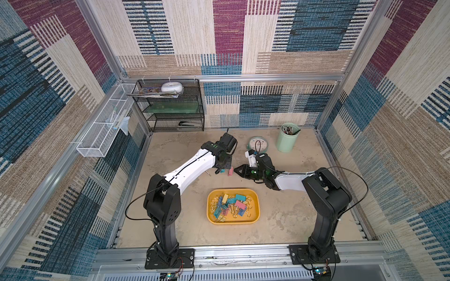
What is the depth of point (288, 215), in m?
0.862
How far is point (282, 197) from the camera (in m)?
0.927
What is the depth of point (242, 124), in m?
1.252
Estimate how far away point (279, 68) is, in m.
0.944
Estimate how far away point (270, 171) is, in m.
0.779
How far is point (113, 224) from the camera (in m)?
0.881
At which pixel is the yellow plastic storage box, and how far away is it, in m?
(224, 206), 0.837 m
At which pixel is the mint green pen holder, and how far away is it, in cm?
(286, 143), 105.3 cm
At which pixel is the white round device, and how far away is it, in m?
(171, 86), 0.918 m
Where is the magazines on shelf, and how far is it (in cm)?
(146, 92), 92.8 cm
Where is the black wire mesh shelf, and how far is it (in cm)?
(176, 104), 107.4 cm
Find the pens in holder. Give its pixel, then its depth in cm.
(288, 130), 97.7 cm
